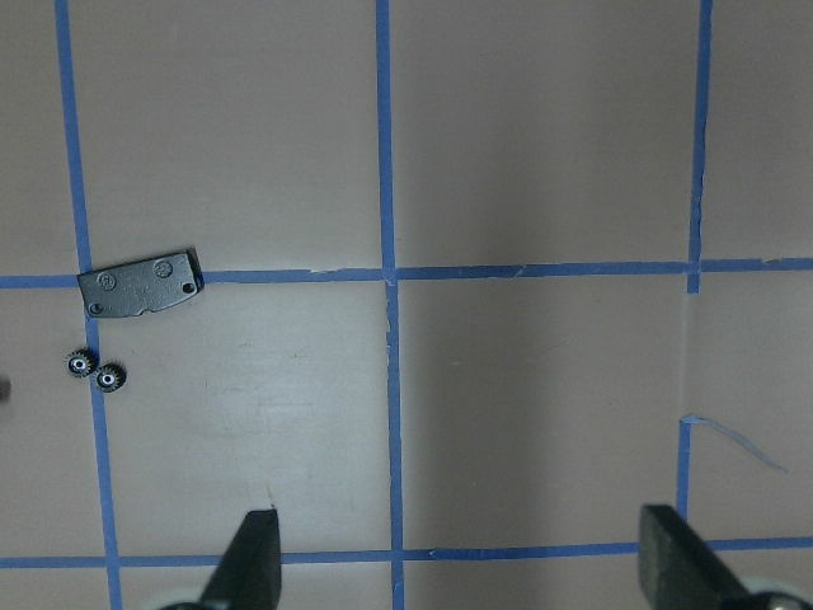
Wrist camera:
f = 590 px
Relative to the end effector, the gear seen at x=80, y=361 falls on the left.
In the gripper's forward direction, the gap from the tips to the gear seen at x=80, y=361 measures 12.0 inches.
